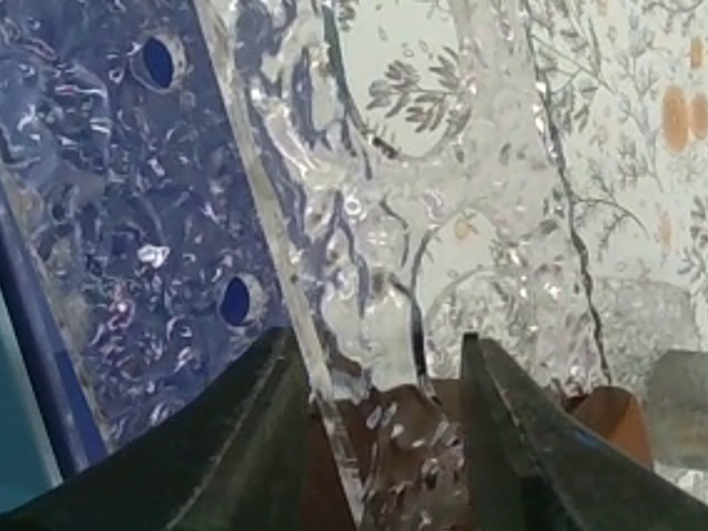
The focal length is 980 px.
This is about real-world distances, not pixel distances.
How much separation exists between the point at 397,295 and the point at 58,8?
0.073m

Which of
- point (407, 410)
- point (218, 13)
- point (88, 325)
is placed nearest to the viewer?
point (218, 13)

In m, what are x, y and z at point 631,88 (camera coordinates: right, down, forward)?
(0.148, -0.094, 0.512)

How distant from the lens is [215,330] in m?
0.184

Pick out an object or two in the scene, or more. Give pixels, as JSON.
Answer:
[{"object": "flat clear plastic tray", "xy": [352, 165]}]

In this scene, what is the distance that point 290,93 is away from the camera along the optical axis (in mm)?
128

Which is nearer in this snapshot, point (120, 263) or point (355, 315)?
point (355, 315)

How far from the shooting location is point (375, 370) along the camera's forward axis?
0.139 metres

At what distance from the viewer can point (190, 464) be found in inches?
3.63

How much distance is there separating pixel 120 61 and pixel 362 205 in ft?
0.187

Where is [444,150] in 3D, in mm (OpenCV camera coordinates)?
(14, -18, 153)

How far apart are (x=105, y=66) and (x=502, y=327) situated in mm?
80

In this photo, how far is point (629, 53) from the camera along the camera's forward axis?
508mm

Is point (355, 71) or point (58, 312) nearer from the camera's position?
point (355, 71)

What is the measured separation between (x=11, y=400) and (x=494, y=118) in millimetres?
94

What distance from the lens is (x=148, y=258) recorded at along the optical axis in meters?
0.172

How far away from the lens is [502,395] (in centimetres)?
11.3

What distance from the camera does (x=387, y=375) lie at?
0.462 ft
